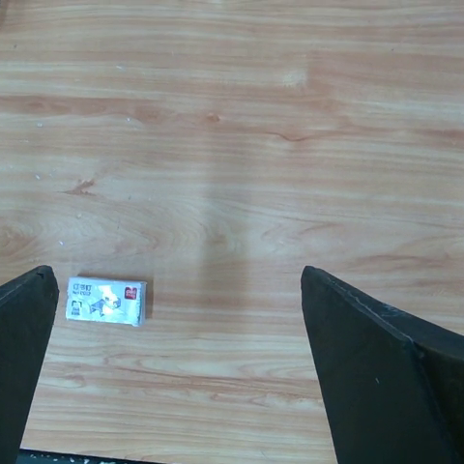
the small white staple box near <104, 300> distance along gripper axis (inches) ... 3
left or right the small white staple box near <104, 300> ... left
